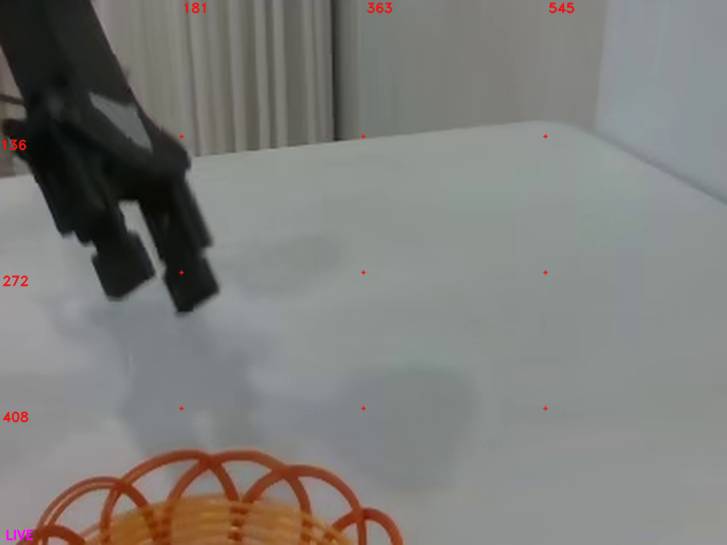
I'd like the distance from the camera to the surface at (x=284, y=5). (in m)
1.794 m.

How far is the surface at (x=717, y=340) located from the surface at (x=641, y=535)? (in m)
0.171 m.

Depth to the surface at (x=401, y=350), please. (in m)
0.586 m.

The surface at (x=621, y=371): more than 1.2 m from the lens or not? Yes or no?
No.

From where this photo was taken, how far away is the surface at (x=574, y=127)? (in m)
0.923 m.

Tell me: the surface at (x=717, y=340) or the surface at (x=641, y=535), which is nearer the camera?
The surface at (x=641, y=535).

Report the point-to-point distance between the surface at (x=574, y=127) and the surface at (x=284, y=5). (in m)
0.958 m.

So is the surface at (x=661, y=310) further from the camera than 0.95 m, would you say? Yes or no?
No.

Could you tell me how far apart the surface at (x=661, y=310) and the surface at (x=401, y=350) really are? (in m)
0.138 m.

